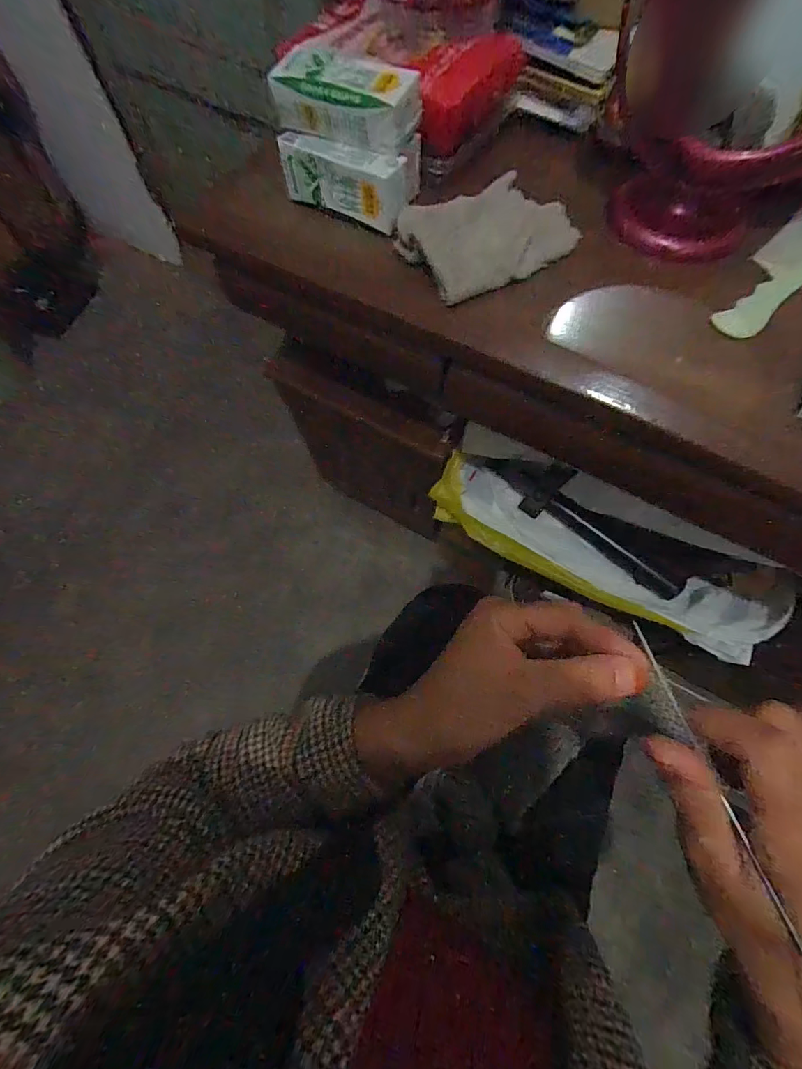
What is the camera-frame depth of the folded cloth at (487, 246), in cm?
36.4
